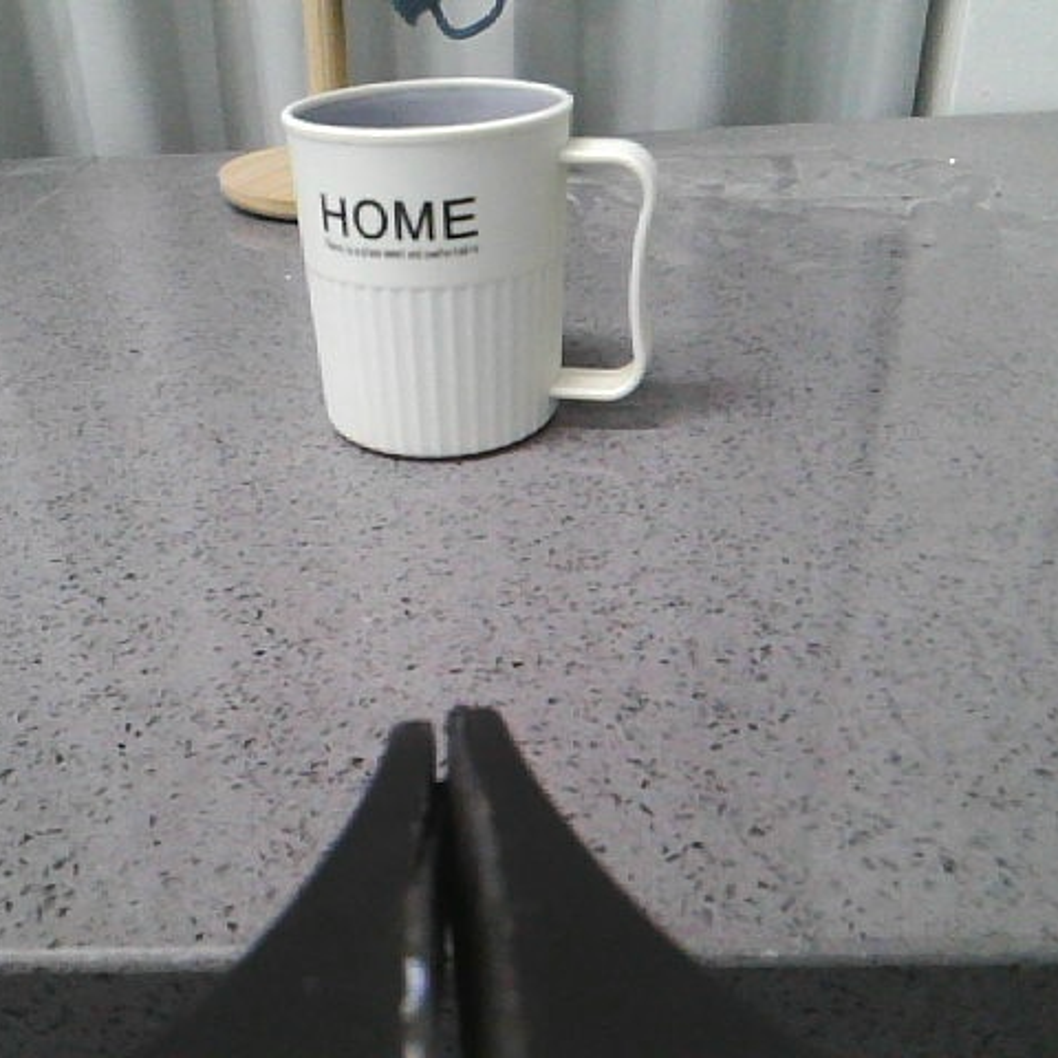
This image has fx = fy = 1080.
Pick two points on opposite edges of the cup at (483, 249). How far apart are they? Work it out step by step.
Physical size ~ 11.9 cm
Endpoints: (458, 77), (513, 443)
Size in pixels = sqrt((513 - 458)**2 + (443 - 77)**2) = 370 px
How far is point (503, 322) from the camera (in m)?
0.313
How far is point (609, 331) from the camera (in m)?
0.419
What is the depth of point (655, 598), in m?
0.264
